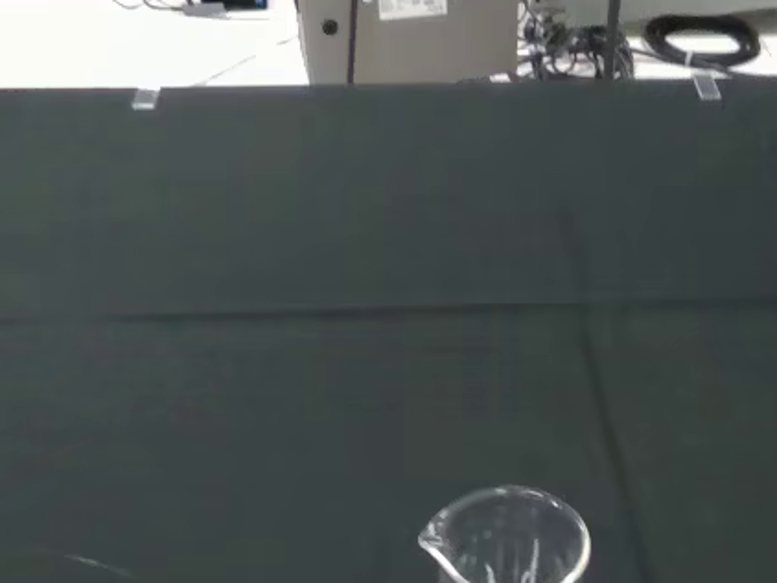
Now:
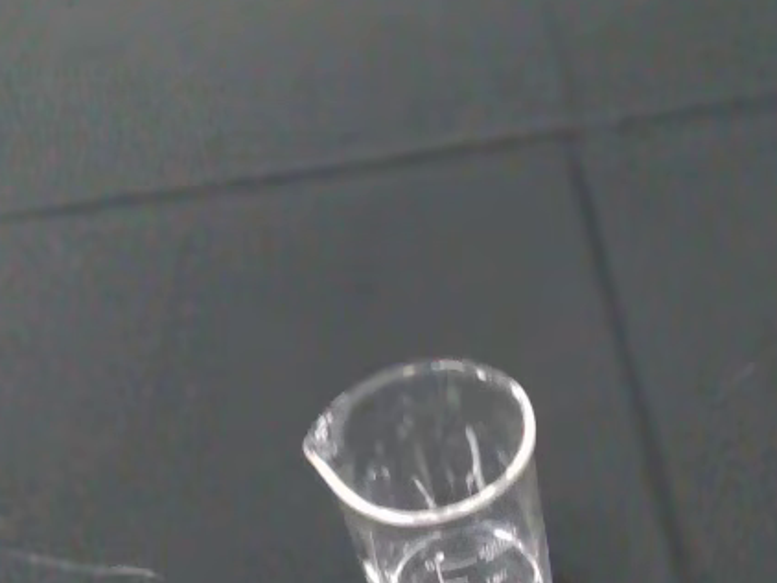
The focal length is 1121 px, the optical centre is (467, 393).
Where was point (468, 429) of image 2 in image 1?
[536, 539]
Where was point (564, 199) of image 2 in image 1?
[575, 360]
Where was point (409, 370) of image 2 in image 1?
[501, 491]
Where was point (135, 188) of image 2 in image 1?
[223, 306]
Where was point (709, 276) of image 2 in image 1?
[688, 437]
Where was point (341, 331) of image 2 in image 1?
[400, 447]
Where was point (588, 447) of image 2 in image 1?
[595, 560]
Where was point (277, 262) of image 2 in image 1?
[345, 383]
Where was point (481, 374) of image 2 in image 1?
[554, 502]
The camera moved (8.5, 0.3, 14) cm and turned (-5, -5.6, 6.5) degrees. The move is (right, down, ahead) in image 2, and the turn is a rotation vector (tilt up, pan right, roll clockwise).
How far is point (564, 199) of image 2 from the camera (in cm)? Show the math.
Same point in image 1: (575, 360)
Lens distortion: small
Without the rotation = (575, 360) rotated by (5, 5.6, -6.5) degrees = (678, 242)
Shift in x = 678 - 564 = 114 px
Pixels from centre = 678 - 467 = 211 px
Depth = (focal length * move right - pixels from centre * move ahead) / shift = (1121 * 8.5 - 211 * 14) / 114 = (9528.5 - 2954) / 114 = 6574.5 / 114 = 57.7 cm
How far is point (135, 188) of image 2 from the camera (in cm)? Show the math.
Same point in image 1: (223, 306)
Lens distortion: small
Without the rotation = (223, 306) rotated by (5, 5.6, -6.5) degrees = (320, 231)
Shift in x = 320 - 135 = 185 px
Pixels from centre = 320 - 467 = -147 px
Depth = (focal length * move right - pixels from centre * move ahead) / shift = (1121 * 8.5 - (-147) * 14) / 185 = (9528.5 - (-2058)) / 185 = 11586.5 / 185 = 62.6 cm
